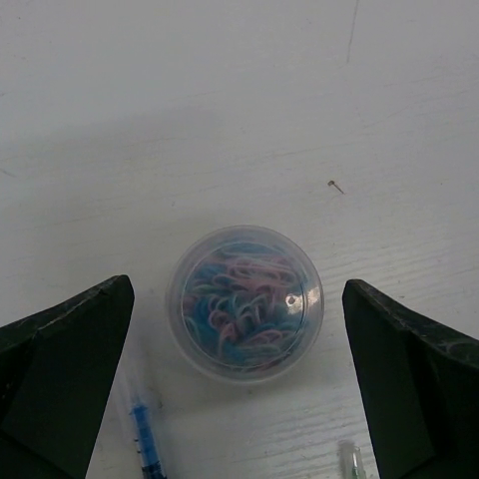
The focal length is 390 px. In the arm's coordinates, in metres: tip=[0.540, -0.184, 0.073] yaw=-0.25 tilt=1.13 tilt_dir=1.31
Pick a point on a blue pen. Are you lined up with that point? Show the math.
Blue pen: at (143, 439)
Where the gripper would land if it went straight down: (235, 287)
Gap right in the image ≈ -0.042 m
Gap up in the image ≈ -0.064 m
Image right, in the arm's axes = (cos(yaw), sin(yaw)) = (cos(-0.25), sin(-0.25)) = (0.969, -0.247)
Image up, in the arm's axes = (-sin(yaw), cos(yaw)) = (0.247, 0.969)
Move = gap right × image right + gap up × image up = -0.042 × (0.969, -0.247) + (-0.064) × (0.247, 0.969) = (-0.057, -0.052) m
Target = tip + move = (0.540, -0.184) + (-0.057, -0.052) = (0.483, -0.236) m
Distance to move = √((-0.057)² + (-0.052)²) = 0.077 m
Lined up (within 0.02 m)? 0.077 ≥ 0.02, so no
